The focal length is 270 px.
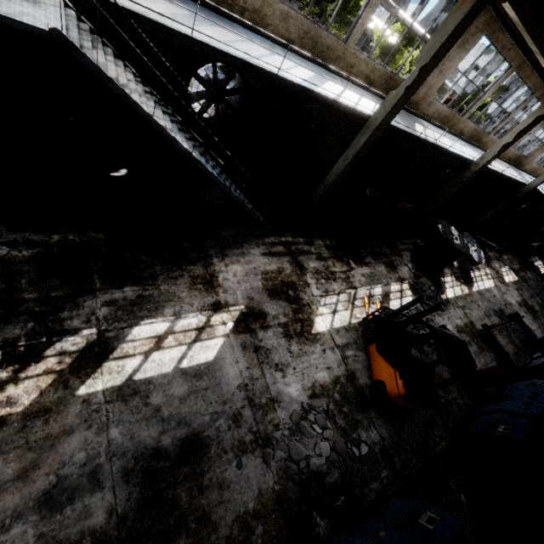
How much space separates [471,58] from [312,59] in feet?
230

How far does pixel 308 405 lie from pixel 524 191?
2431cm

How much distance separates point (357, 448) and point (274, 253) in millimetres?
5974

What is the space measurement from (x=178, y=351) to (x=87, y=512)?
2797 millimetres

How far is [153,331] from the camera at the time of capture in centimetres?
605

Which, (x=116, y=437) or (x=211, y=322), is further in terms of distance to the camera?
(x=211, y=322)

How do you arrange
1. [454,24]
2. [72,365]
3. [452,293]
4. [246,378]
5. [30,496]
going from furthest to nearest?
[452,293] → [454,24] → [246,378] → [72,365] → [30,496]

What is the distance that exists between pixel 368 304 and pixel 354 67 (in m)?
9.01

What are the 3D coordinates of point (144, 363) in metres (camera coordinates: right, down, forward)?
(-2.63, 1.89, 5.63)

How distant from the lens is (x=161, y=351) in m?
5.90

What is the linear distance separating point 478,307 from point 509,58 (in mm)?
11962

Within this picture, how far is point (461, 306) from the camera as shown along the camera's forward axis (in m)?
13.5

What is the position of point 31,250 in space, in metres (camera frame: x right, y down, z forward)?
(-5.15, -0.46, 5.83)

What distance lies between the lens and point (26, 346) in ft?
16.1

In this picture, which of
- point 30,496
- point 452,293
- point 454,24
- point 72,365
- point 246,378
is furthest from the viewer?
point 452,293

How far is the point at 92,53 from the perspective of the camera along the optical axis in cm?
416

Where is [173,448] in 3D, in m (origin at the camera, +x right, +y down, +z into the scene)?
(-1.83, 3.29, 5.07)

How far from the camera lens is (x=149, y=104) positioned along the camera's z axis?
5320mm

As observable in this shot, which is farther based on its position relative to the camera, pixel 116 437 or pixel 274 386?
pixel 274 386

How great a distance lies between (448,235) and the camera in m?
13.0

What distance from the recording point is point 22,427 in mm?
4328

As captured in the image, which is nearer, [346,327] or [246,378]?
[246,378]

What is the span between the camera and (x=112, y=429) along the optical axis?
4.82 metres
